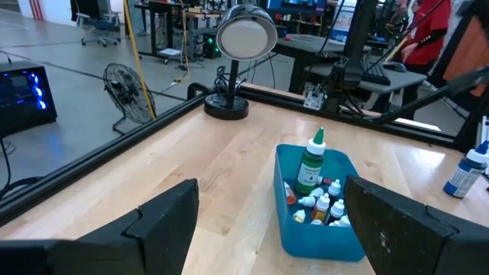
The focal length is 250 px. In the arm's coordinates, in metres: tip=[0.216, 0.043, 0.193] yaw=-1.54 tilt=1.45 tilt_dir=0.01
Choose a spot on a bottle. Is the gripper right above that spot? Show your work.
Bottle: at (313, 156)
Spot straight below the gripper: below the picture
Offset right in the picture ≈ 0.104 m
Offset up in the picture ≈ 0.224 m
Picture right, in the arm's axes = (cos(yaw), sin(yaw)) = (cos(-1.54), sin(-1.54)) = (0.031, -1.000)
Picture up, in the arm's axes = (-sin(yaw), cos(yaw)) = (1.000, 0.031)
Move = offset right × picture right + offset up × picture up = 0.104 × (0.031, -1.000) + 0.224 × (1.000, 0.031) = (0.227, -0.097) m
New position = tip + move = (0.216, 0.043) + (0.227, -0.097) = (0.443, -0.054) m
Distance to move = √(0.227² + (-0.097)²) = 0.247 m
Lined up (within 0.02 m)? 0.247 ≥ 0.02, so no
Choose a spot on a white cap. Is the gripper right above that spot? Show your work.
White cap: at (337, 211)
Spot straight below the gripper: below the picture
Offset right in the picture ≈ 0.136 m
Offset up in the picture ≈ 0.165 m
Picture right, in the arm's axes = (cos(yaw), sin(yaw)) = (cos(-1.54), sin(-1.54)) = (0.031, -1.000)
Picture up, in the arm's axes = (-sin(yaw), cos(yaw)) = (1.000, 0.031)
Move = offset right × picture right + offset up × picture up = 0.136 × (0.031, -1.000) + 0.165 × (1.000, 0.031) = (0.169, -0.131) m
New position = tip + move = (0.216, 0.043) + (0.169, -0.131) = (0.385, -0.088) m
Distance to move = √(0.169² + (-0.131)²) = 0.214 m
Lined up (within 0.02 m)? 0.214 ≥ 0.02, so no
